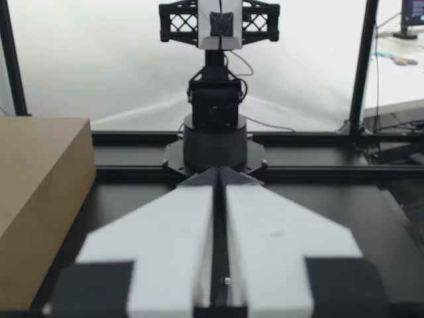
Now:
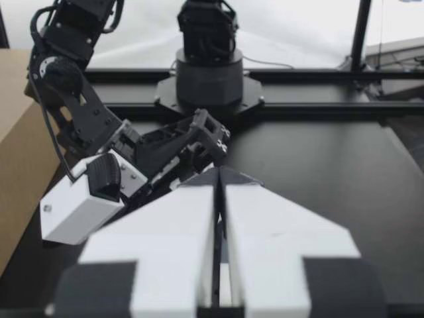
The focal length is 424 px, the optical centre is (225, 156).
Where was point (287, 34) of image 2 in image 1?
[288, 99]
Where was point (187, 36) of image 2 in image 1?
[196, 106]
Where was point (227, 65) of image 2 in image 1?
[233, 132]
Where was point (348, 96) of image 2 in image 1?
[347, 159]
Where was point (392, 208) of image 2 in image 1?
[393, 273]
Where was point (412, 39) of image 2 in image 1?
[408, 102]
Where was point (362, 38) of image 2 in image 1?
[359, 102]
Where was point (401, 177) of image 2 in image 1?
[401, 242]
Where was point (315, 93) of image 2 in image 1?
[315, 156]
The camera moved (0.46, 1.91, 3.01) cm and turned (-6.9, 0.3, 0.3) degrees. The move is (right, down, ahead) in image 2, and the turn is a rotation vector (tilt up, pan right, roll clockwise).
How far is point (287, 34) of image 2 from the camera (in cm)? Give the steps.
Match in image 1: (288, 99)
Lens distortion: small
Without the rotation = (288, 99) rotated by (6.9, -0.3, -0.3) degrees = (287, 46)
Disparity in y = 46 - 34 = 12 px
Pixels from centre = 46 - 156 = -110 px
Depth = (focal length * move down - pixels from centre * move ahead) / disparity = (424 * 1.91 - (-110) * 3.01) / 12 = (809.84 - (-331.1)) / 12 = 1140.94 / 12 = 95.1 cm
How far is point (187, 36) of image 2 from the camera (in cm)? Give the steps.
Match in image 1: (196, 106)
Lens distortion: small
Without the rotation = (196, 106) rotated by (6.9, -0.3, -0.3) degrees = (193, 53)
Disparity in y = 53 - 36 = 17 px
Pixels from centre = 53 - 156 = -103 px
Depth = (focal length * move down - pixels from centre * move ahead) / disparity = (424 * 1.91 - (-103) * 3.01) / 17 = (809.84 - (-310.03)) / 17 = 1119.87 / 17 = 65.9 cm
